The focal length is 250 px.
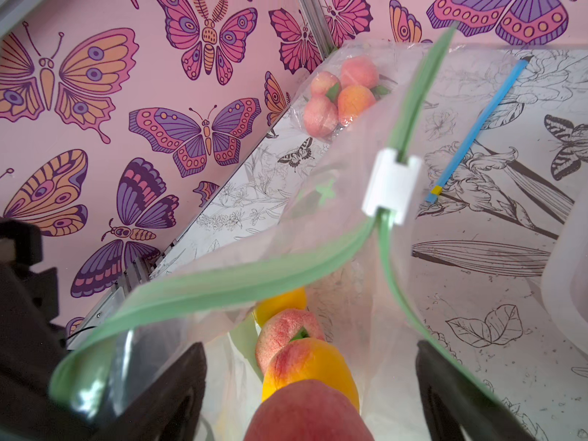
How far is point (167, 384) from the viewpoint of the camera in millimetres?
77

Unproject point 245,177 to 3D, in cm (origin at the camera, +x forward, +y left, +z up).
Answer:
(57.4, 11.0, 9.2)

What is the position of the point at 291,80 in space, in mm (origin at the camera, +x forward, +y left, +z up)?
(692, 5, 366)

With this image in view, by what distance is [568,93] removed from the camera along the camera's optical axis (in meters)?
0.302

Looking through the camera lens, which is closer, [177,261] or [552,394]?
[552,394]

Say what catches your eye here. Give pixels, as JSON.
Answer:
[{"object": "white slider", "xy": [392, 184]}, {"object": "reddish peach", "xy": [307, 412]}]

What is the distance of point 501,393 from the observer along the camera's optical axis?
21.7 cm

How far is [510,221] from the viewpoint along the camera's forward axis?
272mm

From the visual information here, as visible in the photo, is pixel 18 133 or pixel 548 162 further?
pixel 18 133

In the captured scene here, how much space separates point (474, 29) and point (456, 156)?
0.882ft

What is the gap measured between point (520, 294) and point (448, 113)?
27.2 centimetres

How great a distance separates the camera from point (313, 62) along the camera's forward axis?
71.0 cm

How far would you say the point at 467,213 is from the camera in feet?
0.981

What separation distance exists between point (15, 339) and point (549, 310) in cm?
26.0

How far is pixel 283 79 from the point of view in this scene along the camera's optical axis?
677mm

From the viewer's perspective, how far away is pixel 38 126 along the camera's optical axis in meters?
0.444

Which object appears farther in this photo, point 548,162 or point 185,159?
point 185,159

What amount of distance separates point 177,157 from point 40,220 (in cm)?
26.4
